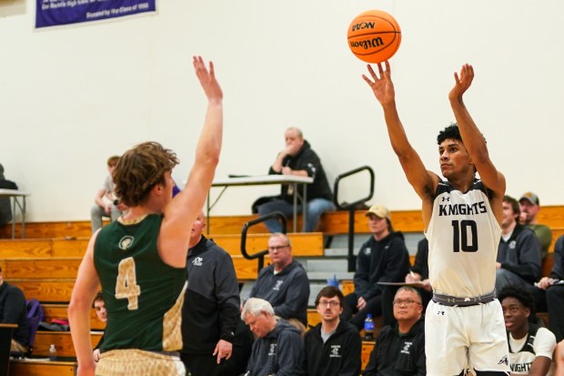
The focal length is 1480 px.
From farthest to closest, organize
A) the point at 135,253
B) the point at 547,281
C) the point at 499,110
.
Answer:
the point at 499,110, the point at 547,281, the point at 135,253

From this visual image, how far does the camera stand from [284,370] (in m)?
14.7

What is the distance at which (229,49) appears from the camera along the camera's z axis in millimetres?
24427

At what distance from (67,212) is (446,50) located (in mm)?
8482

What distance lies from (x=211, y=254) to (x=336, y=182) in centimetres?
817

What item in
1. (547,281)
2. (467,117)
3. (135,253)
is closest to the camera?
(135,253)

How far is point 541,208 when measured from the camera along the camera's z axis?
1888cm

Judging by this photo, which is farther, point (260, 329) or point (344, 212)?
point (344, 212)

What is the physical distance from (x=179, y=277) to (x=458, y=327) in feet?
10.9

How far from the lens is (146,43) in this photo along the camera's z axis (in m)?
25.8

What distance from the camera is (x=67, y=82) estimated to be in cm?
2682

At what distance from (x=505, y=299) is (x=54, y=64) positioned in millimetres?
15740

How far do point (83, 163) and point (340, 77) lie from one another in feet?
19.5

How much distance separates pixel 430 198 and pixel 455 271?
516mm

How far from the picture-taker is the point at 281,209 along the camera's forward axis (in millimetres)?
21296

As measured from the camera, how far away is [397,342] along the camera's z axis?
45.6 ft

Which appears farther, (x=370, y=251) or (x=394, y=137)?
(x=370, y=251)

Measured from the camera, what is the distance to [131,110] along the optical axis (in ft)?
84.4

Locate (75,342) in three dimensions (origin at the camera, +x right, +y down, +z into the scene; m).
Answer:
(-0.84, 0.63, 6.06)

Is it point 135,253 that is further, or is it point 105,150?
point 105,150

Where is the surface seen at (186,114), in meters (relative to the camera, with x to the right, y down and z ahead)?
(-1.61, -1.24, 24.88)

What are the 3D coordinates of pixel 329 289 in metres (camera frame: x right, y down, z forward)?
(0.48, 1.02, 15.04)

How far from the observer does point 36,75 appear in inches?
1074
